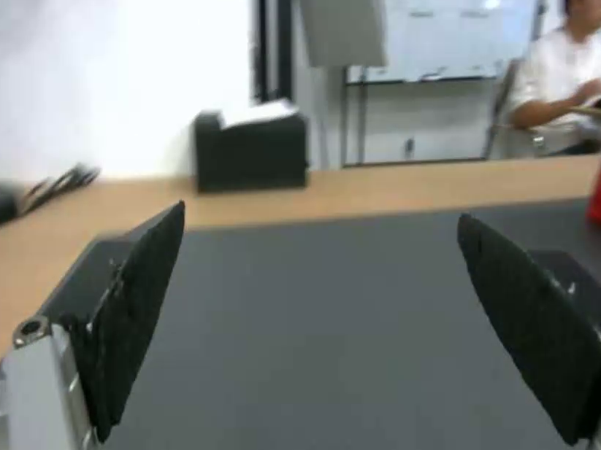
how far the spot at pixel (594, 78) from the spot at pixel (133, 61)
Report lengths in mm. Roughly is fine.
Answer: 2241
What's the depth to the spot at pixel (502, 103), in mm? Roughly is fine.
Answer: 2091
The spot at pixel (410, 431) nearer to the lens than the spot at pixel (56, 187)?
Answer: yes
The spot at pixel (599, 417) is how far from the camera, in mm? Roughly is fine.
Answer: 78
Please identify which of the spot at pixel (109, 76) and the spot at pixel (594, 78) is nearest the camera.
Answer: spot at pixel (109, 76)
